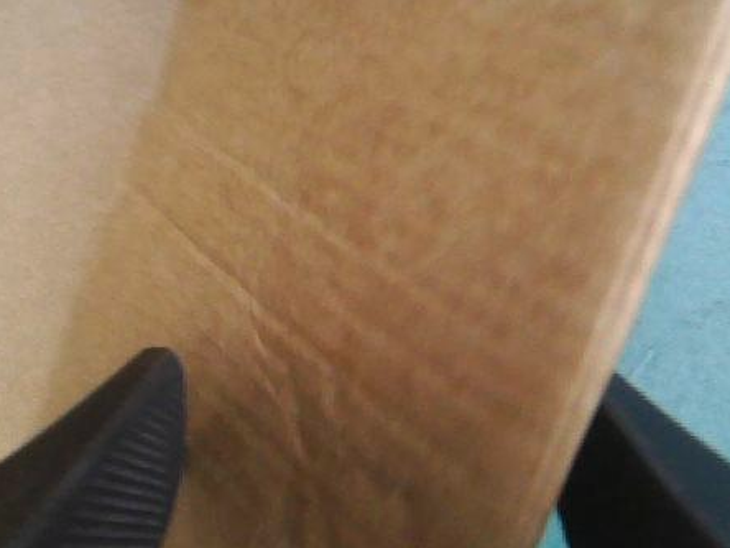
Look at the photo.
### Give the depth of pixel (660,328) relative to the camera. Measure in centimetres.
From where the picture was taken, pixel (660,328) is about 20.2 centimeters away.

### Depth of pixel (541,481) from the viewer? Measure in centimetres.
The camera depth at pixel (541,481) is 10.8 centimeters.

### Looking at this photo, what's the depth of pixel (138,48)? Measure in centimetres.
The estimated depth of pixel (138,48) from the camera is 19.9 centimeters.

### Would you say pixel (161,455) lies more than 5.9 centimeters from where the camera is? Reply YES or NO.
YES

